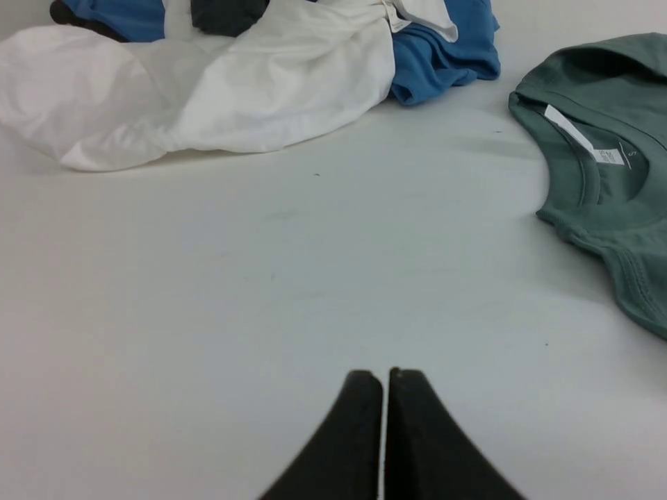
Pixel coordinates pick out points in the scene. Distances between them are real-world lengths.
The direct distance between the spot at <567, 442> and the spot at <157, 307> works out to 8 inches.
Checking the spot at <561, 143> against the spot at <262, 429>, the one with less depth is the spot at <262, 429>.
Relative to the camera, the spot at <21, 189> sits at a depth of 16 inches.
